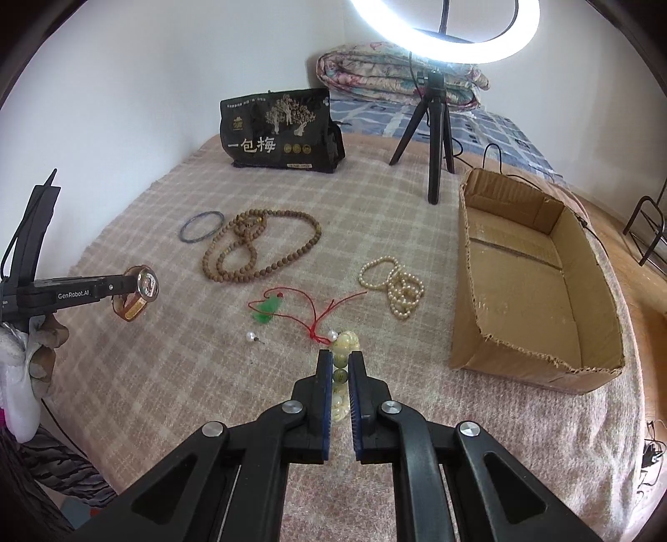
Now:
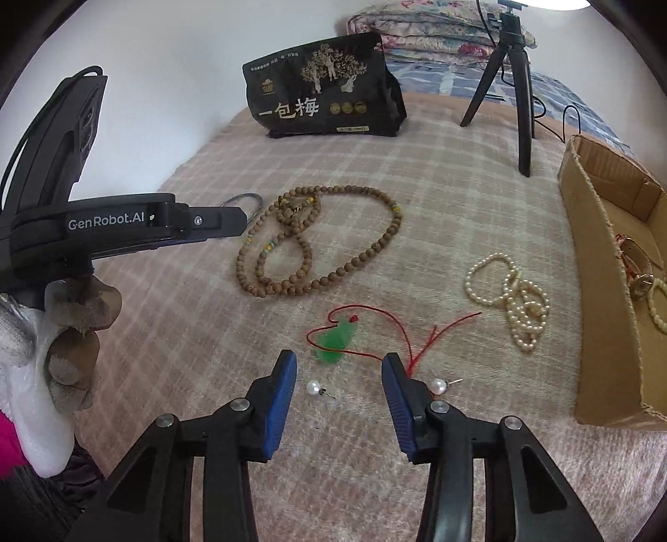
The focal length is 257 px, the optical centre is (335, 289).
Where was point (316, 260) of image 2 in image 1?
[259, 260]
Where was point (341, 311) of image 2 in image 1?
[272, 291]
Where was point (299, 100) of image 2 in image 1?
[261, 138]
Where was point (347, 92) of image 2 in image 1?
[298, 136]
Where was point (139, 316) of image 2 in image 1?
hidden
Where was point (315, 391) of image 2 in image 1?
[251, 339]
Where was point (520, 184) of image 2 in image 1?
[422, 209]
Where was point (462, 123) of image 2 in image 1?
[390, 162]
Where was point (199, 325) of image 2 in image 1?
[172, 303]
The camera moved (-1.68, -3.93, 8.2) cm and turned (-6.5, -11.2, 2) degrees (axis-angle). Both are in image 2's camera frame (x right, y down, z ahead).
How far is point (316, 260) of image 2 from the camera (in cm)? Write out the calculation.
Match in image 1: (259, 260)
Lens distortion: small
Without the rotation = (259, 260) rotated by (6.5, 11.2, -2) degrees = (309, 233)
Parallax in y = 233 - 260 = -27 px
Pixels from centre = 233 - 289 = -56 px
Depth = (focal length * move down - pixels from centre * move ahead) / parallax = (257 * (-3.93) - (-56) * 8.2) / (-27) = (-1010.01 - (-459.2)) / (-27) = -550.81 / (-27) = 20.4 cm
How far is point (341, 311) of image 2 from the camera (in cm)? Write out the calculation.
Match in image 1: (272, 291)
Lens distortion: small
Without the rotation = (272, 291) rotated by (6.5, 11.2, -2) degrees = (323, 263)
Parallax in y = 263 - 311 = -48 px
Pixels from centre = 263 - 289 = -26 px
Depth = (focal length * move down - pixels from centre * move ahead) / parallax = (257 * (-3.93) - (-26) * 8.2) / (-48) = (-1010.01 - (-213.2)) / (-48) = -796.81 / (-48) = 16.6 cm
